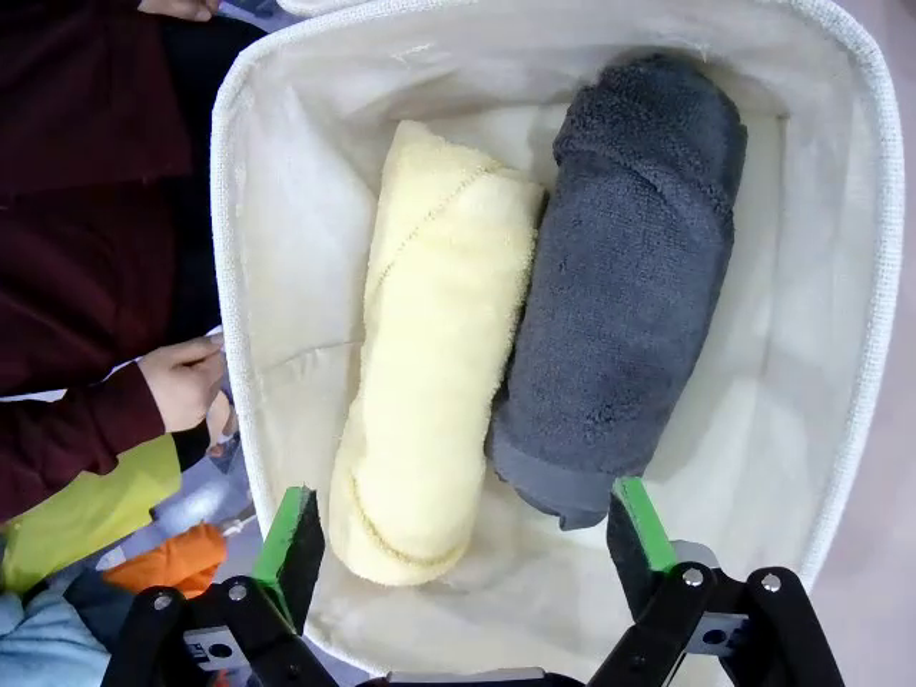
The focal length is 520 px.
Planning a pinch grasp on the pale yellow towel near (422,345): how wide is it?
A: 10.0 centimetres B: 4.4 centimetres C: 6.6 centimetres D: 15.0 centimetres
C: 6.6 centimetres
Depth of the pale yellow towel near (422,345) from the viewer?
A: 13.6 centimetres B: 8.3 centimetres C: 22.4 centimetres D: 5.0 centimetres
C: 22.4 centimetres
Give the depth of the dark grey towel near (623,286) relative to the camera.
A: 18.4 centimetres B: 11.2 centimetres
A: 18.4 centimetres
